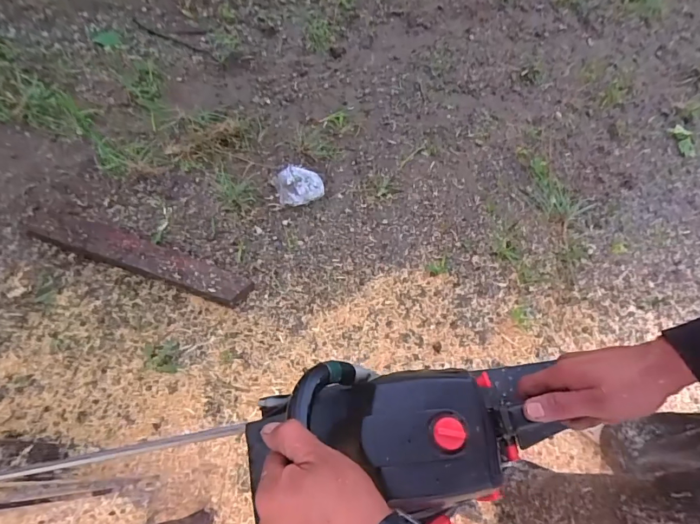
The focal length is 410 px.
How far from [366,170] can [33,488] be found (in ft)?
3.482

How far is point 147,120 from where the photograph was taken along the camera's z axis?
4.153 ft

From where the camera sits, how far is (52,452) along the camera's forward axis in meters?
0.803

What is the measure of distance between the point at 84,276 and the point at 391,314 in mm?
770

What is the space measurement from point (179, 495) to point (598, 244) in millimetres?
1350

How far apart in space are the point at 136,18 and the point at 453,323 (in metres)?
1.526

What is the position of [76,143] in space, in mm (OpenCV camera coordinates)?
(-783, -339, 1186)

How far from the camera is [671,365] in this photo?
0.368 meters

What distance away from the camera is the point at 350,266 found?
1.117 m

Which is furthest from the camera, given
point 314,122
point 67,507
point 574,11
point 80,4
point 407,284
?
point 574,11

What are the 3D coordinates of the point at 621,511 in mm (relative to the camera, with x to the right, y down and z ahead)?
(315, 290, 480)

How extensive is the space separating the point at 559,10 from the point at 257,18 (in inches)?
65.28

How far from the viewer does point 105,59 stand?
1358 millimetres

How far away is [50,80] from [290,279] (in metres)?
0.998

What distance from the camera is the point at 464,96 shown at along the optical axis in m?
1.594

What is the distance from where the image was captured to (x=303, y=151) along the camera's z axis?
1.294 m

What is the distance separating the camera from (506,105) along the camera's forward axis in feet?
5.350

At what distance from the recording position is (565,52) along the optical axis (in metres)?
1.999

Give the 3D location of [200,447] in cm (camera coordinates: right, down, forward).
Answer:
(-31.0, 38.5, 85.8)

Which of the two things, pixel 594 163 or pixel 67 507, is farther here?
pixel 594 163

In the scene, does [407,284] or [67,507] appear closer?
[67,507]

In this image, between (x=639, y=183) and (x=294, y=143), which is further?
(x=639, y=183)

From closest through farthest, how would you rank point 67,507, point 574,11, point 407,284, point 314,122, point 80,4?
point 67,507 → point 407,284 → point 314,122 → point 80,4 → point 574,11
